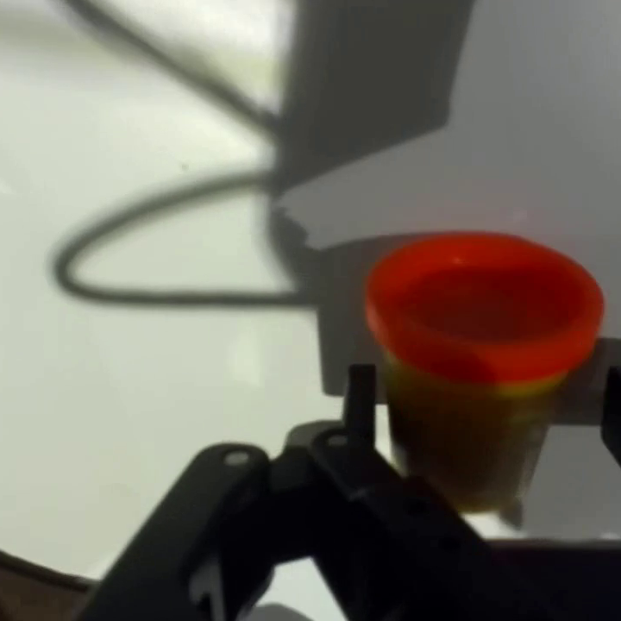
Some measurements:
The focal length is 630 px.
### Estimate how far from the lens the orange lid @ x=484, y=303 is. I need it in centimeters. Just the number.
14.8

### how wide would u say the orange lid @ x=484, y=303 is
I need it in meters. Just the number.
0.052

